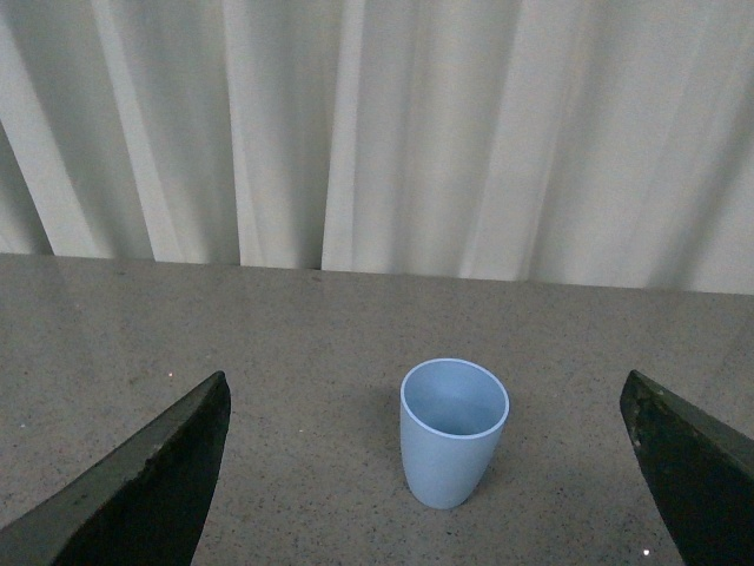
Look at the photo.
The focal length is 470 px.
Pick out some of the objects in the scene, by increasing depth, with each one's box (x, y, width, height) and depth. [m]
light blue cup: [401, 358, 108, 151]; 0.399 m
white curtain: [0, 0, 754, 294]; 0.594 m

